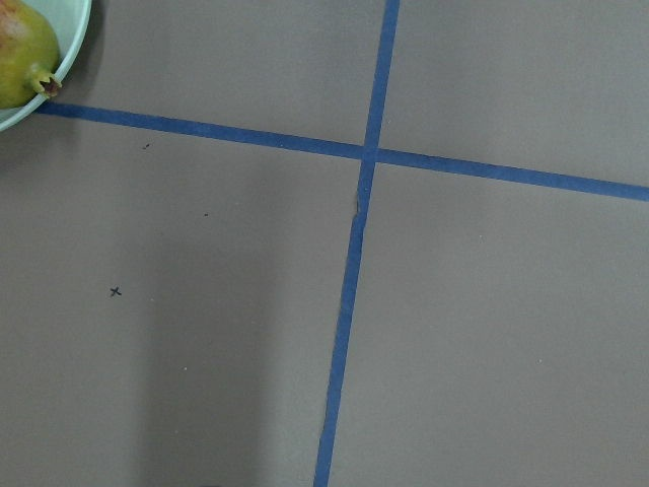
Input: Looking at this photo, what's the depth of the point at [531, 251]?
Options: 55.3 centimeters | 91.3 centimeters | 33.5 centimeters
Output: 33.5 centimeters
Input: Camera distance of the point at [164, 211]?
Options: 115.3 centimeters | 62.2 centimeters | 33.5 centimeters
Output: 33.5 centimeters
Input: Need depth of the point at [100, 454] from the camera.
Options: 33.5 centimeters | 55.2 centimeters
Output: 33.5 centimeters
